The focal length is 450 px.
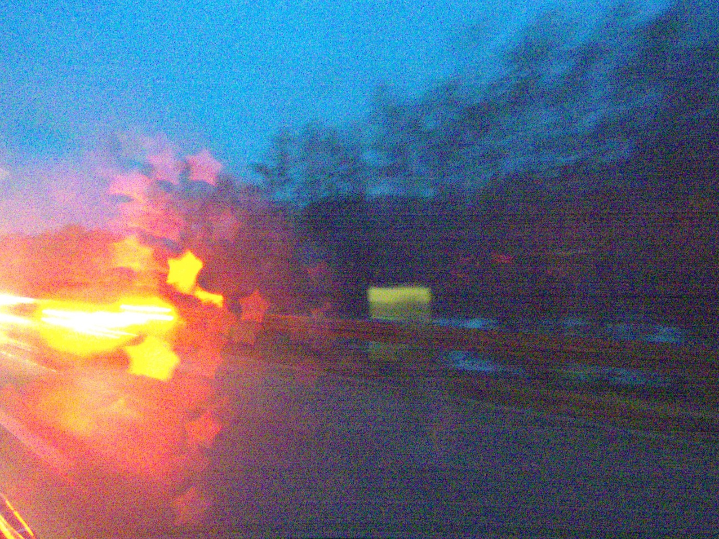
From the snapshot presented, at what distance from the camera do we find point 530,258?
3140cm

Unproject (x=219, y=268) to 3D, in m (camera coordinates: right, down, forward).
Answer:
(-13.53, -0.09, 42.59)

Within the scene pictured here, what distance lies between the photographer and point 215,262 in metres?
39.3

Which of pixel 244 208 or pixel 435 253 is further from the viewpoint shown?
pixel 244 208

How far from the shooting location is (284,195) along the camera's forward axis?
3786 cm

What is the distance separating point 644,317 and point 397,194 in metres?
19.1

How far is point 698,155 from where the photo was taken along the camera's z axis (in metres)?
17.1

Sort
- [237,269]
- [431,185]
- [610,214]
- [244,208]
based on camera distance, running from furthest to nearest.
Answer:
[237,269] → [244,208] → [431,185] → [610,214]

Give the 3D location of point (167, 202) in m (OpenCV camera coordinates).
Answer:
(-18.98, -6.41, 43.49)

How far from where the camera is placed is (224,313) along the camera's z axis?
30.2 feet

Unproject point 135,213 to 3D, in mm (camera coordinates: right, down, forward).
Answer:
(-23481, -5710, 46003)

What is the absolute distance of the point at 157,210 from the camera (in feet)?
151

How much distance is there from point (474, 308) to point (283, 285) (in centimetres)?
2202

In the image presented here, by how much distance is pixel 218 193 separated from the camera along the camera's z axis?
1842 inches

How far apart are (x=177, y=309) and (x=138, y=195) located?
150ft

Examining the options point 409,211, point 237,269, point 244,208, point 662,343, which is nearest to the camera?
point 662,343

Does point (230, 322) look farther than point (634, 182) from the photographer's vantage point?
No

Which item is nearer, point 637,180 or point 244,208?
point 637,180

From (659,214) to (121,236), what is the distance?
186 ft

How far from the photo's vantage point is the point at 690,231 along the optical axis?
61.1 ft

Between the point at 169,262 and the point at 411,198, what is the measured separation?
29.4 m

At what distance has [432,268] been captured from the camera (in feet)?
103

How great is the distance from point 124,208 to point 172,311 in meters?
46.4
